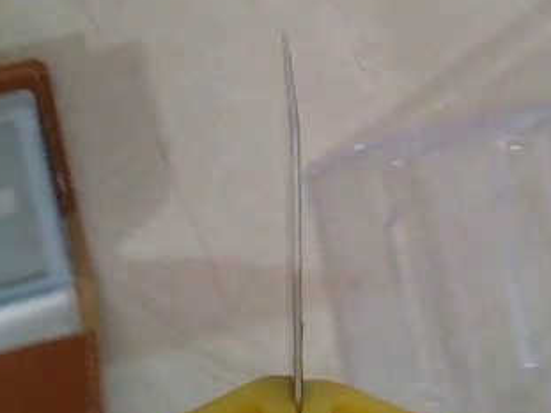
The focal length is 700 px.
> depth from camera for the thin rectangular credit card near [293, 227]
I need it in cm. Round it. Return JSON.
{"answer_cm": 25}
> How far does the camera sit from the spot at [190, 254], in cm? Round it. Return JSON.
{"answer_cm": 25}
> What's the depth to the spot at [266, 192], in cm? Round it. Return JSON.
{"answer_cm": 25}
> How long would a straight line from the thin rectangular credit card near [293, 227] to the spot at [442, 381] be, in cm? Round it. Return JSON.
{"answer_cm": 8}
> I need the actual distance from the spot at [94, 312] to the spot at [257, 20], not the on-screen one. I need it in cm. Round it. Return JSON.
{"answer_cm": 12}
